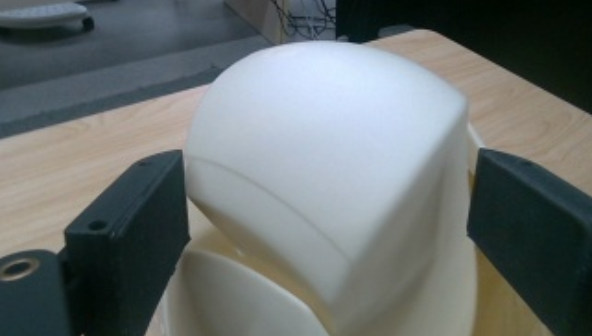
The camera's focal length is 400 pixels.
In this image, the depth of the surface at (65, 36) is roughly 66 in.
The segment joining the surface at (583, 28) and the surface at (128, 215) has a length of 51 in.
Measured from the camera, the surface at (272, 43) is 70 in away.
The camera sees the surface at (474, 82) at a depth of 20 in.
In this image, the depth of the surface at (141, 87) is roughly 57 in.
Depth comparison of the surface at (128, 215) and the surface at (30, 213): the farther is the surface at (30, 213).
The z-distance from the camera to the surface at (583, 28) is 41 in.
